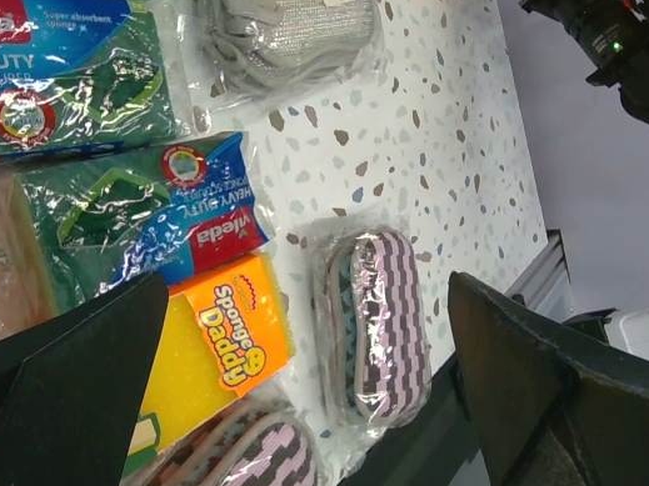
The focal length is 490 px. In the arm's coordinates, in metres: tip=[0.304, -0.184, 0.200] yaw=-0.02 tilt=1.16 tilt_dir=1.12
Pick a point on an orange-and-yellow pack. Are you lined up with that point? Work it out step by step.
Orange-and-yellow pack: at (225, 340)
Where the gripper would land if lowered straight down: (135, 276)
Error right in the image ≈ 0.053 m
Error up in the image ≈ -0.035 m
Image right, in the arm's axes = (cos(yaw), sin(yaw)) = (cos(-0.02), sin(-0.02)) = (1.000, -0.020)
Image up, in the arm's axes = (-sin(yaw), cos(yaw)) = (0.020, 1.000)
Move = error right · image right + error up · image up = 0.053 · (1.000, -0.020) + (-0.035) · (0.020, 1.000) = (0.052, -0.036) m
New position = tip + move = (0.304, -0.184) + (0.052, -0.036) = (0.356, -0.220) m
Length of the move = √(0.052² + (-0.036)²) = 0.063 m
Lined up (within 0.02 m)? 0.063 ≥ 0.02, so no
